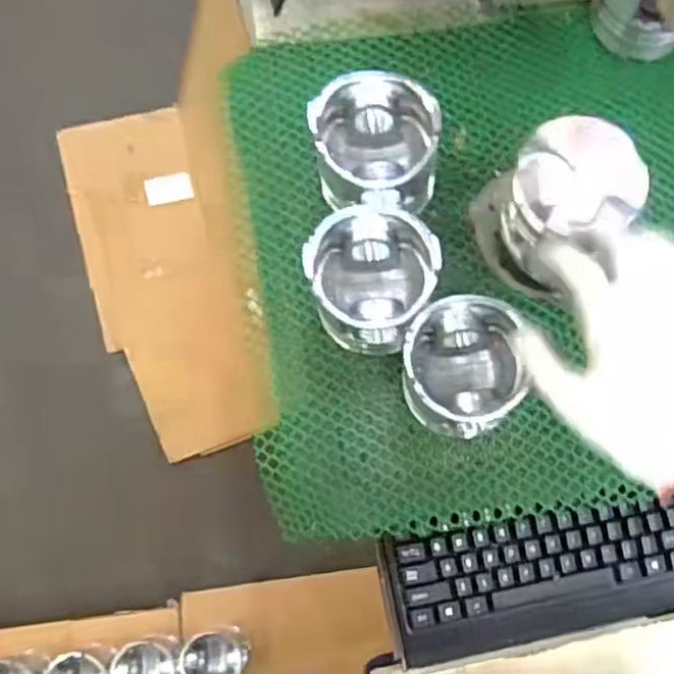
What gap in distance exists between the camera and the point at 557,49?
25.72 inches

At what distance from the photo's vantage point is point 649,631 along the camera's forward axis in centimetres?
58.1

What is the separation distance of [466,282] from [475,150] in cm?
12.2

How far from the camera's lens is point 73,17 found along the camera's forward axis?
2.130 metres

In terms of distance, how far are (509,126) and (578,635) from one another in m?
0.453

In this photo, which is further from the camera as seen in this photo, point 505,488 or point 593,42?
point 593,42

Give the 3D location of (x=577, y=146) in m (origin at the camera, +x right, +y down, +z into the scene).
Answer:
(0.170, -0.130, 0.496)

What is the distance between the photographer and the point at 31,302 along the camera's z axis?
1.557 metres

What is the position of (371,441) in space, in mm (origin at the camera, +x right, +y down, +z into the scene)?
(30, 83, 546)

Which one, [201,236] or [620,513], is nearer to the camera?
[620,513]

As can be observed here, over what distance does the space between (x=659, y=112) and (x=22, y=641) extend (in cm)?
119.2

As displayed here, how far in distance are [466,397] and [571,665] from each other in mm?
288

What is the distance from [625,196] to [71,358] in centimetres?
135.9

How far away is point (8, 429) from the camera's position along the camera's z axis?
1.535 m

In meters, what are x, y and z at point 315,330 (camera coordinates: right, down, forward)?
(-0.013, -0.001, 0.589)

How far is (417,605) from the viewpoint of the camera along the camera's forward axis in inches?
23.35

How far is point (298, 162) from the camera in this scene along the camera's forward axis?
24.64 inches

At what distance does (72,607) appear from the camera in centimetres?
152.3

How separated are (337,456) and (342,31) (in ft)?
1.232

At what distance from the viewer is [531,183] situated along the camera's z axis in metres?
0.493

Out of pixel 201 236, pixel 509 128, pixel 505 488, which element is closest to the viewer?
pixel 505 488

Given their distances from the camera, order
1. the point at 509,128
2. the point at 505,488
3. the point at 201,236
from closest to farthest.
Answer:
1. the point at 505,488
2. the point at 509,128
3. the point at 201,236

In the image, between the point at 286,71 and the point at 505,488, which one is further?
the point at 286,71
